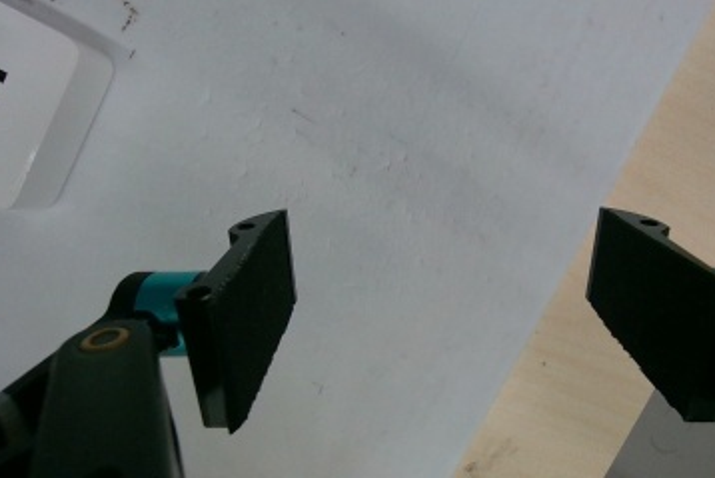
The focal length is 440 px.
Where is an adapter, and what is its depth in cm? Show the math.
Location: (42, 73)
Edge pixels: (44, 25), (44, 205)
Size in pixels = 205 - 25 = 180 px
Real size ≈ 8.3 cm
Depth = focal length · real size / size in pixels = 440 · 8.3 / 180 = 20.3 cm
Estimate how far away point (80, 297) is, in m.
0.233
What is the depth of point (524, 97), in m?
0.248
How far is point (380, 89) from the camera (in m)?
0.237
